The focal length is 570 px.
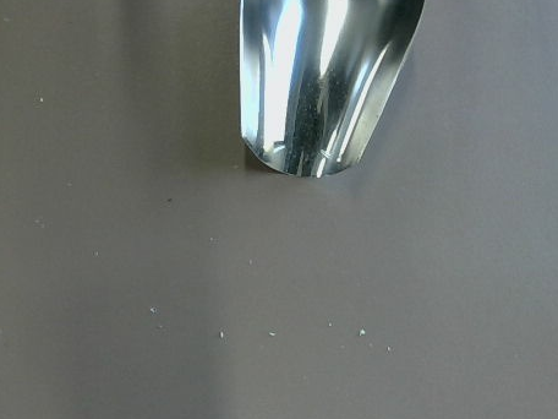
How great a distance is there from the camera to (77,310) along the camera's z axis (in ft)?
1.07

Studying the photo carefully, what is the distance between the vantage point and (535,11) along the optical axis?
0.34 m

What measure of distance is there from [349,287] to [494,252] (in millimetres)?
86

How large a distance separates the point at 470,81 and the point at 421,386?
0.588 feet

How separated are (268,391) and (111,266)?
0.12 metres

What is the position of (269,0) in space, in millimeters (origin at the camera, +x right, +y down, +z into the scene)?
(-5, -113, 305)

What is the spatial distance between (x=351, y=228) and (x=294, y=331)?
6.8 cm

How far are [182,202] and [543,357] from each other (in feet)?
0.74

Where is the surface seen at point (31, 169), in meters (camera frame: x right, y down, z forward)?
(-0.146, -0.023, 0.331)

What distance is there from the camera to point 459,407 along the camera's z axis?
1.066 ft

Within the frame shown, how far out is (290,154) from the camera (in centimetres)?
32.0

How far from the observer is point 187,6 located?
336 mm

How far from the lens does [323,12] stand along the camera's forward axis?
0.31m

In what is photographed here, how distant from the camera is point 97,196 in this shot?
33.1 cm

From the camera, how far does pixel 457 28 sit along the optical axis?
336 millimetres

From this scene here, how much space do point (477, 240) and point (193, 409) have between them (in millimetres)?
190

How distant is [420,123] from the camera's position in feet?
1.09

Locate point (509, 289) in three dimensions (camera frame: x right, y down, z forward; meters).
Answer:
(0.133, 0.046, 0.328)
